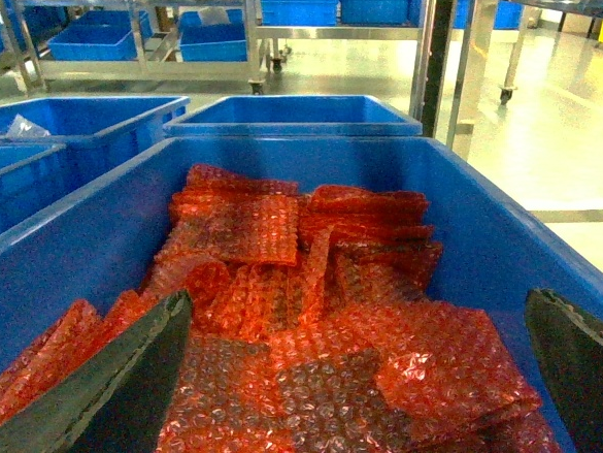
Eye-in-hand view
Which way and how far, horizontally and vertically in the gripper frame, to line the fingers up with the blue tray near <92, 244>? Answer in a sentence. It's 18.9 cm left and 11.1 cm down.
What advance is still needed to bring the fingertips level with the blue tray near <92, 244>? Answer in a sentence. It's 18.7 cm.
